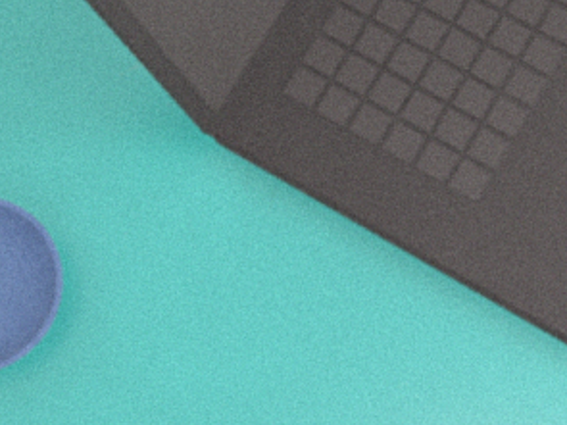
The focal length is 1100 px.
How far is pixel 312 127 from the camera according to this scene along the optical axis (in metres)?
0.551

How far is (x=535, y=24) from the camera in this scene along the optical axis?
1.841 ft

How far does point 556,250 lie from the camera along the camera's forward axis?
535 mm

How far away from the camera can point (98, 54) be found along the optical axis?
0.575m

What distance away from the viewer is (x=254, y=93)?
556 mm
